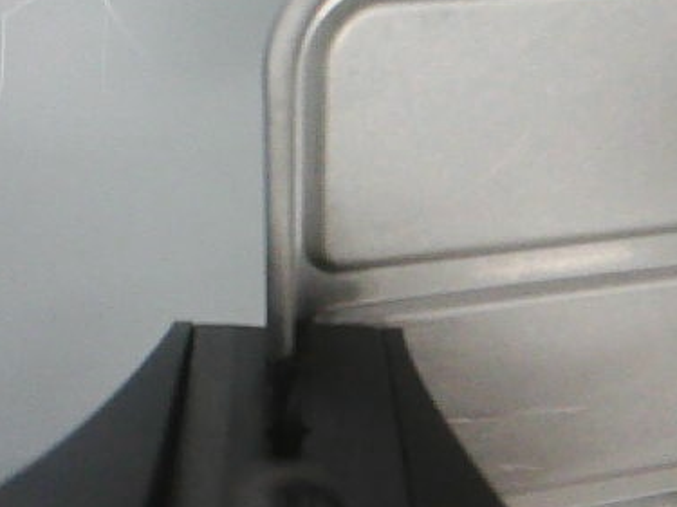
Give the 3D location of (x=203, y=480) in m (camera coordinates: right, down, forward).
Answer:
(-0.014, 0.023, 0.091)

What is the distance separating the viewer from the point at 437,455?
9.3cm

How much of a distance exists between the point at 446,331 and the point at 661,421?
0.144ft

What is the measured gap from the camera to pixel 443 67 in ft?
0.385

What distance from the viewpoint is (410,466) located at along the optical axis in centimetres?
9.0

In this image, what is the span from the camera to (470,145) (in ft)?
0.407

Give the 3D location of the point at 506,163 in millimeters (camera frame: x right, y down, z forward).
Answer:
(23, -13, 127)

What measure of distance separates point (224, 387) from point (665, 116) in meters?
0.075

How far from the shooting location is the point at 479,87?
0.120 meters

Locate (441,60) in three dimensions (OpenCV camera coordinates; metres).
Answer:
(0.013, -0.025, 0.117)

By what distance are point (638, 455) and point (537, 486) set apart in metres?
0.018

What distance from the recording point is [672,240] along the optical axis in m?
0.142

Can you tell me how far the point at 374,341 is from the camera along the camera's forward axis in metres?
0.116

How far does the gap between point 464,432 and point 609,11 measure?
0.066 metres

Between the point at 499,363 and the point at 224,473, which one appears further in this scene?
the point at 499,363

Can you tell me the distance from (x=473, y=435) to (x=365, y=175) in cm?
4.9

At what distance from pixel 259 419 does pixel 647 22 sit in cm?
7.6

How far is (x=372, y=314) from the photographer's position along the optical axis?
0.422 feet

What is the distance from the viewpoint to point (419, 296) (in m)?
0.131

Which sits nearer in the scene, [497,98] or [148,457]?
[148,457]

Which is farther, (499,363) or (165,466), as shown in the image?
(499,363)
